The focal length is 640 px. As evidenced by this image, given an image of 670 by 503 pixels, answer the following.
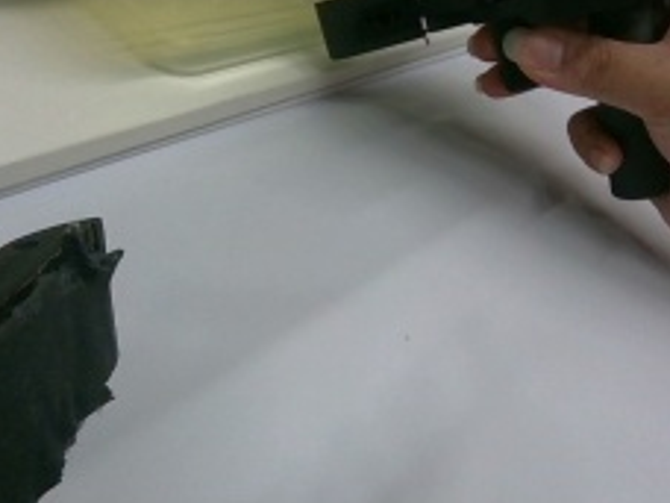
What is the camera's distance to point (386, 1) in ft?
0.775

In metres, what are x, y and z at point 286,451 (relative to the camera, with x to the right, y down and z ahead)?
(-0.012, 0.051, 0.166)

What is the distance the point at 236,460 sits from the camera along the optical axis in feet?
0.528

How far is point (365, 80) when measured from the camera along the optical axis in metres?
0.307

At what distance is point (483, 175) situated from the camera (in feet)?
0.932

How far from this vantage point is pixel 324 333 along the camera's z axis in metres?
0.196

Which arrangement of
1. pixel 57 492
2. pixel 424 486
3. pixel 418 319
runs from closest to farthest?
pixel 57 492
pixel 424 486
pixel 418 319

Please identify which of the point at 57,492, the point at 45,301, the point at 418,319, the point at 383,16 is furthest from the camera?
the point at 383,16

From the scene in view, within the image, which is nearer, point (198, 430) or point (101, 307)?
point (101, 307)

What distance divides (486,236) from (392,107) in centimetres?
8.5

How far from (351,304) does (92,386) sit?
12.6 centimetres

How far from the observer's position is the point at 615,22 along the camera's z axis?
21.8 cm

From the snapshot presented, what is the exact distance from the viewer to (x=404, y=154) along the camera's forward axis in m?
0.276

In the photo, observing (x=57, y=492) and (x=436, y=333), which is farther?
(x=436, y=333)

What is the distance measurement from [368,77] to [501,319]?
143 millimetres

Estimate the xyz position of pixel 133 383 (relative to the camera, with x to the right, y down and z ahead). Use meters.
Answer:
(-0.051, 0.034, 0.166)

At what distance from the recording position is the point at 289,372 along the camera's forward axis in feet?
0.602

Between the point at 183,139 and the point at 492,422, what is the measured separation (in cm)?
14.6

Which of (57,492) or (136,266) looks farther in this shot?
(136,266)

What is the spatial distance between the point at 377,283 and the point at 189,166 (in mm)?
79

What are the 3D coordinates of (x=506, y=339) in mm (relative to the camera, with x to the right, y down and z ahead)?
(59, 30, 218)

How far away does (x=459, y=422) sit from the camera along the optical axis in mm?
189

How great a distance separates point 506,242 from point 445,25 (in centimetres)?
8.8
